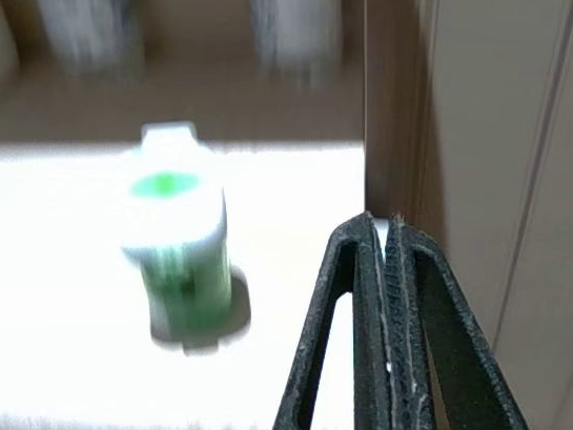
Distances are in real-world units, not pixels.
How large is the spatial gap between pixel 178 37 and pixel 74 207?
7.53 inches

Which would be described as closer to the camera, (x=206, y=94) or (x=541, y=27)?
(x=541, y=27)

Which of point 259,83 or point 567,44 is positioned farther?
point 259,83

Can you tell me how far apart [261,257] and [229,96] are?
6.68 inches

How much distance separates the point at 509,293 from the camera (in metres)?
0.459

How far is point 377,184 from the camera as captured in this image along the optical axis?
397 mm

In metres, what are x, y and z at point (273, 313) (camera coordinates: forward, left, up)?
(0.358, 0.006, -0.053)

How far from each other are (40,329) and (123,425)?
0.075 m

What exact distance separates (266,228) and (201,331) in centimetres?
8.7

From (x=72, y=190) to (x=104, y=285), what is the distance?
9.3cm

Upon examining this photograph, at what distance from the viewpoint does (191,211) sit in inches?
12.04

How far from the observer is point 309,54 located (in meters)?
0.500

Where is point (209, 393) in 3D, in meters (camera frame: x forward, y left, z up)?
(0.323, 0.036, -0.086)

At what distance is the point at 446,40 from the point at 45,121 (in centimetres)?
30.5

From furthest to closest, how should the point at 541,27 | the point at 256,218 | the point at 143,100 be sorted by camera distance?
the point at 143,100
the point at 256,218
the point at 541,27

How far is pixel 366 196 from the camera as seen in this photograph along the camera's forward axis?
405 millimetres

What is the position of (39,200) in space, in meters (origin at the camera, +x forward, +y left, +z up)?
(0.441, 0.156, 0.008)

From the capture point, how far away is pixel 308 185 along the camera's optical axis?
0.434 m

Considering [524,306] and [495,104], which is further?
[524,306]

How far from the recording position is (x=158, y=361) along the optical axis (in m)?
0.339

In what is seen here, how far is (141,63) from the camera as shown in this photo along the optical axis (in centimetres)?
54.5

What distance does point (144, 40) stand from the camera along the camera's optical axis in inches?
21.98

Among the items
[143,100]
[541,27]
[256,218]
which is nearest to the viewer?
[541,27]
